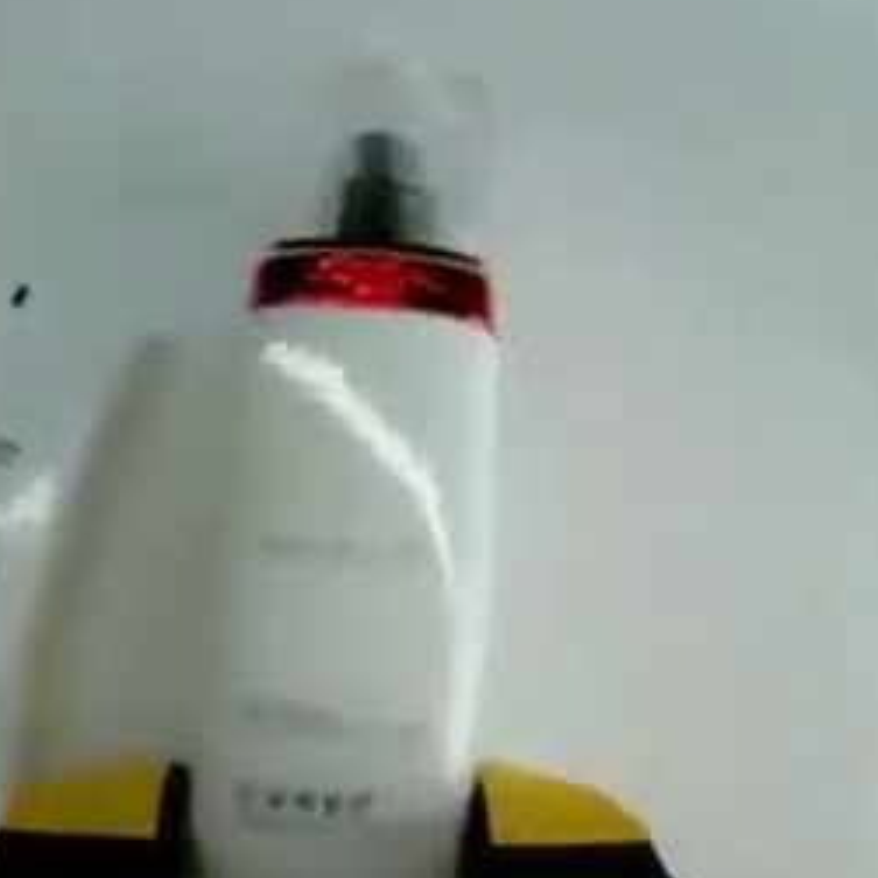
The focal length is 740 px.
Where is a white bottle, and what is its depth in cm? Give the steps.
Location: (362, 477)
Edge pixels: (222, 606), (483, 630)
Size in pixels = √((483 - 222)² + (630 - 606)²) = 262 px
Real size ≈ 3.4 cm
Depth = focal length × real size / size in pixels = 740 × 3.4 / 262 = 9.6 cm
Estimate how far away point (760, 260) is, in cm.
14.6
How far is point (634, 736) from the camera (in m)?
0.122
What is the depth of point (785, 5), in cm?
17.0
